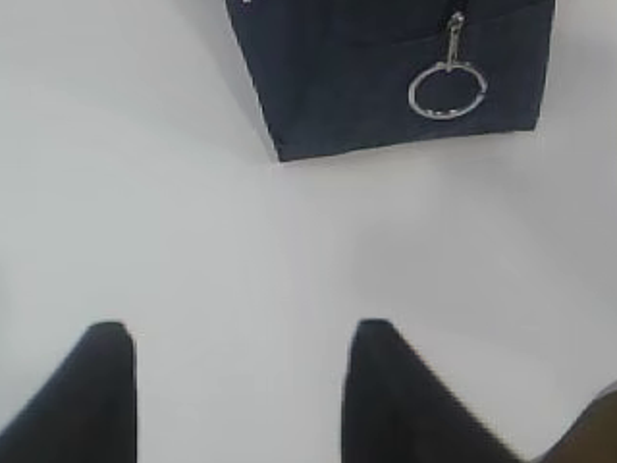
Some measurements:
Prompt: So how far away from us is pixel column 128, row 303 in this picture?
A: 39.4 centimeters
B: 18.9 centimeters
Response: A: 39.4 centimeters

Prompt: pixel column 155, row 87 or pixel column 388, row 105 nearer to camera
A: pixel column 388, row 105
B: pixel column 155, row 87
Response: A: pixel column 388, row 105

Prompt: What's the depth to pixel column 357, row 415?
A: 5.7 centimeters
B: 10.9 centimeters
Response: B: 10.9 centimeters

Prompt: Depth of pixel column 311, row 388 from the viewer?
A: 12.3 centimeters
B: 38.4 centimeters
C: 67.6 centimeters
D: 21.8 centimeters
Response: B: 38.4 centimeters

Prompt: What is the depth value of pixel column 130, row 168?
A: 42.7 centimeters
B: 60.7 centimeters
Response: A: 42.7 centimeters

Prompt: Pixel column 311, row 388 from pixel column 130, row 168, distance?
A: 12.9 centimeters
B: 126.4 centimeters
C: 27.6 centimeters
D: 59.1 centimeters
Response: A: 12.9 centimeters

